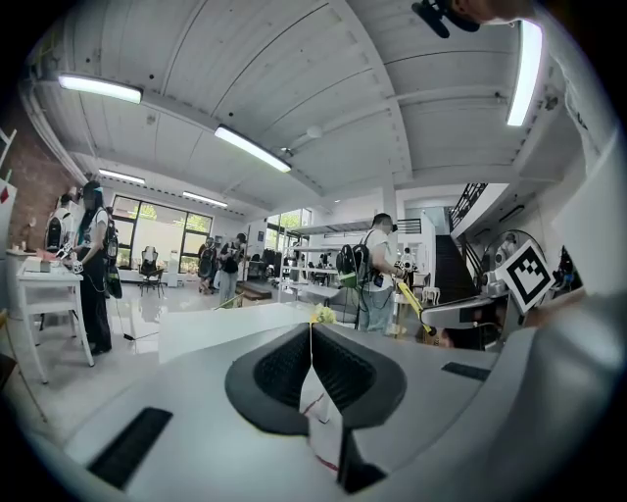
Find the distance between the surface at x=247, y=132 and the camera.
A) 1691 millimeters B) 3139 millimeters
A) 1691 millimeters
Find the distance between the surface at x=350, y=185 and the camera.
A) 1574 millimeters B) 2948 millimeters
B) 2948 millimeters
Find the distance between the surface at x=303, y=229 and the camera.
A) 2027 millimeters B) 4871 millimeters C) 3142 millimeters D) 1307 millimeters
C) 3142 millimeters
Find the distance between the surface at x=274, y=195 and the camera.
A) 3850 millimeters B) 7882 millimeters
A) 3850 millimeters
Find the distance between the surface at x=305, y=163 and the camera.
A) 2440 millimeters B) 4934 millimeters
A) 2440 millimeters
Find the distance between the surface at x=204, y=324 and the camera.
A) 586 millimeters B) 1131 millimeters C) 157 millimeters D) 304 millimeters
A) 586 millimeters
